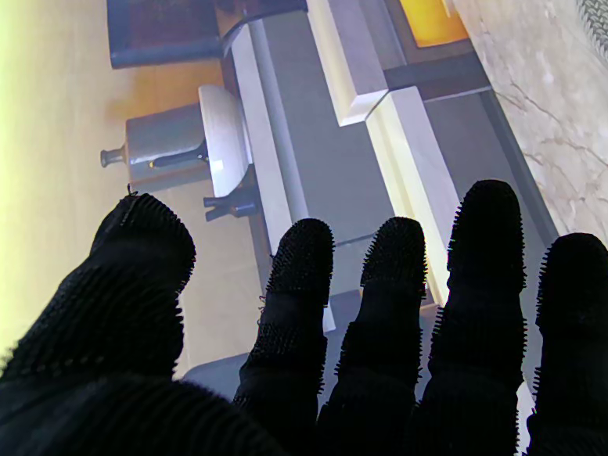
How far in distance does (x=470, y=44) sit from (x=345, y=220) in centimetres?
27.3

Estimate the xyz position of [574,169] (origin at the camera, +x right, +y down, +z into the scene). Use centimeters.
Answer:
(23.0, -5.0, 33.8)

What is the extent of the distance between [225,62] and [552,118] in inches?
14.62

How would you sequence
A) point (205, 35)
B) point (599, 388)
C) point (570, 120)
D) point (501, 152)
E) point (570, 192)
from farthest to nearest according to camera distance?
1. point (205, 35)
2. point (501, 152)
3. point (570, 192)
4. point (570, 120)
5. point (599, 388)

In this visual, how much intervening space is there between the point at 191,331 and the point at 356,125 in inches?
10.80

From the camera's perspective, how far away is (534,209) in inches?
16.48

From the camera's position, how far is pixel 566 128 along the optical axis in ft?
1.086

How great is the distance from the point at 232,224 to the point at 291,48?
23.2 centimetres

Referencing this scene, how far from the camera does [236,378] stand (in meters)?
0.399

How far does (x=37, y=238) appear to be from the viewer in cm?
48.2

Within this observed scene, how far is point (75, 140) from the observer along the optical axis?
0.520 meters

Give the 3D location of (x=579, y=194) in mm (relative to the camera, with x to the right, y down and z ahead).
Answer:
(237, -29, 342)

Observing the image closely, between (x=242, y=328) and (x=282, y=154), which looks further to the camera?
(x=282, y=154)

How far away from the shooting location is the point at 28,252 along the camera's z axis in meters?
0.477

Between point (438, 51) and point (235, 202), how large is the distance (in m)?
0.300

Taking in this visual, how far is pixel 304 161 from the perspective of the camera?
0.469 metres

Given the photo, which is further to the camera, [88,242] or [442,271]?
[88,242]

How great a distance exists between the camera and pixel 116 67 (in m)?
0.550

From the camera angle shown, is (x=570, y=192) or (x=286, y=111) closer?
(x=570, y=192)

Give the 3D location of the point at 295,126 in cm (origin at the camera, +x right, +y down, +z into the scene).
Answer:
(-0.8, -11.4, 48.5)

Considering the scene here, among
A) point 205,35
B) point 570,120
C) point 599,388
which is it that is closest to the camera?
point 599,388

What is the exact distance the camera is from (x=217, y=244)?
0.449 meters

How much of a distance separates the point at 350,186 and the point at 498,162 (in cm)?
16.4
